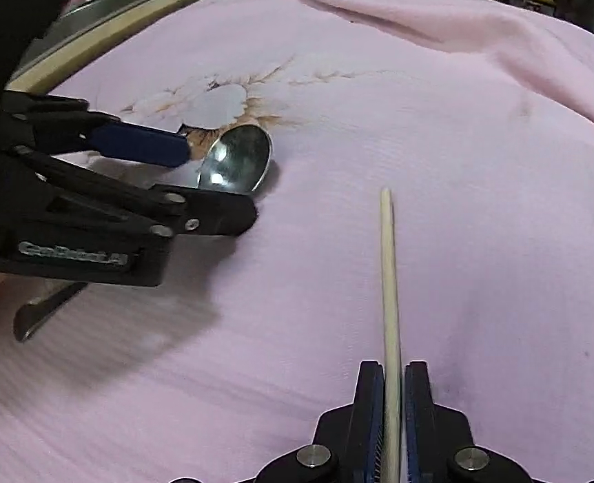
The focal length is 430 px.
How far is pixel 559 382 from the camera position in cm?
11.1

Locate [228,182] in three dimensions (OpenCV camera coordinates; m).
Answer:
(-0.034, -0.028, 0.204)

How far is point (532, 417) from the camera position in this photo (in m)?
0.10

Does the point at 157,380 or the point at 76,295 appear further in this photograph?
the point at 76,295

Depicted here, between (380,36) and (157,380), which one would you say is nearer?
(157,380)

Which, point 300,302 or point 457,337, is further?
point 300,302

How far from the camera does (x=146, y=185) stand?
225mm

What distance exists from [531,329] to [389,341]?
0.163 ft

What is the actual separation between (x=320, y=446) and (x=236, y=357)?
67mm

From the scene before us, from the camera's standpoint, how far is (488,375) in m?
0.12

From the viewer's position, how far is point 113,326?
0.16 m

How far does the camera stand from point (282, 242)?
175mm

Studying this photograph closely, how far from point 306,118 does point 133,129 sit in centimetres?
10.2

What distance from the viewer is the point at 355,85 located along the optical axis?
267 mm

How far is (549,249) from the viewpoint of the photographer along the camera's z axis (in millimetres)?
147

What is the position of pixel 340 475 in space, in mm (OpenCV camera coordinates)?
(7, 46, 74)

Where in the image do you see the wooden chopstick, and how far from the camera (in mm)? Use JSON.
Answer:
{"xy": [390, 274], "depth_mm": 153}

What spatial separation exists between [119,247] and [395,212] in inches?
4.38
